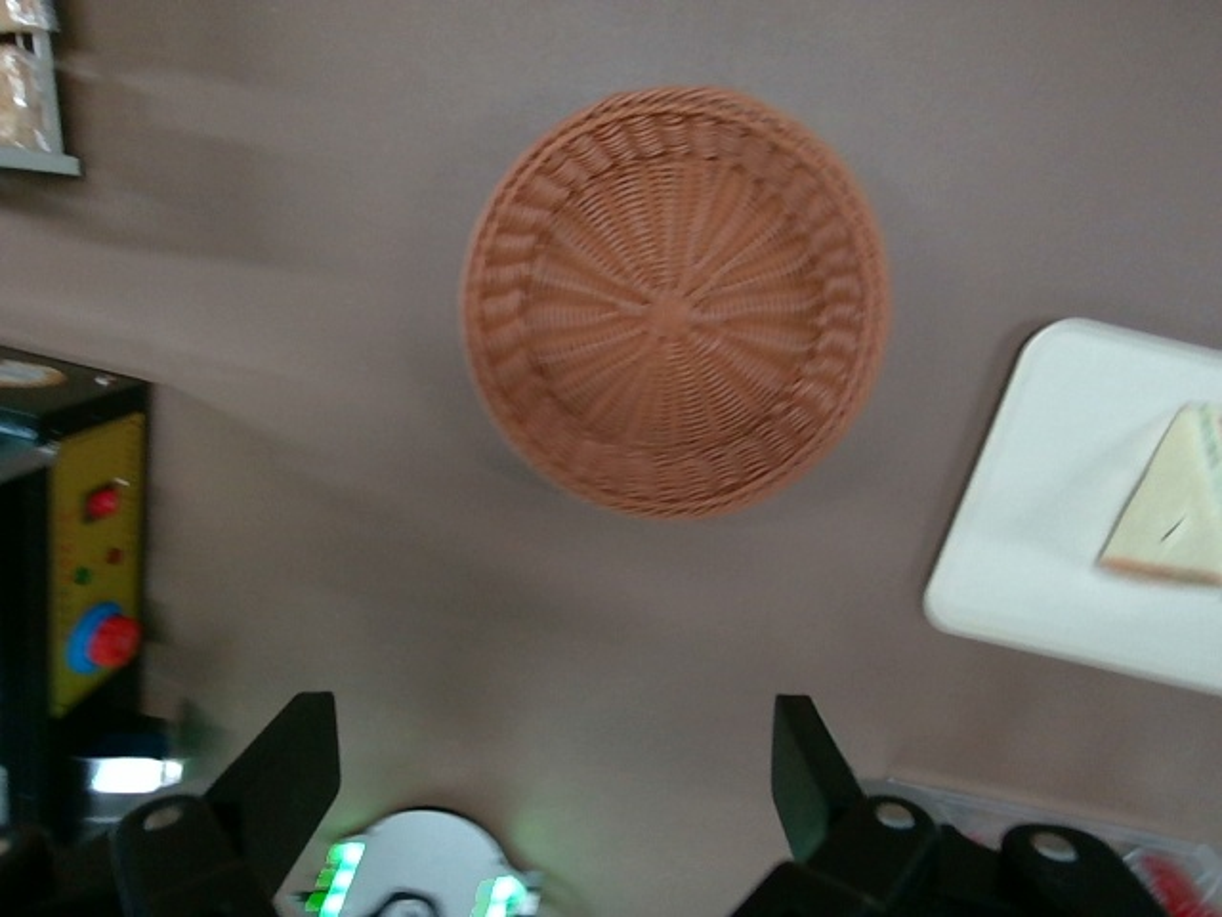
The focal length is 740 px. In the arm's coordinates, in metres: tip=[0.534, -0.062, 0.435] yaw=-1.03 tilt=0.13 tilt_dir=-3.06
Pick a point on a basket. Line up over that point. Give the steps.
Basket: pixel (674, 302)
Where the gripper would land: (628, 382)
Offset right in the picture ≈ 0.035 m
Offset up in the picture ≈ 0.060 m
Picture right, in the arm's axes = (cos(yaw), sin(yaw)) = (cos(-1.03), sin(-1.03)) = (0.515, -0.857)
Picture up, in the arm's axes = (-sin(yaw), cos(yaw)) = (0.857, 0.515)
Move = offset right × picture right + offset up × picture up = 0.035 × (0.515, -0.857) + 0.060 × (0.857, 0.515) = (0.069, 0.001) m
Goal = tip + move = (0.534, -0.062) + (0.069, 0.001) = (0.603, -0.061) m
Distance to move = √(0.069² + 0.001²) = 0.069 m
Lined up to begin with (within 0.02 m)? 0.069 ≥ 0.02, so no
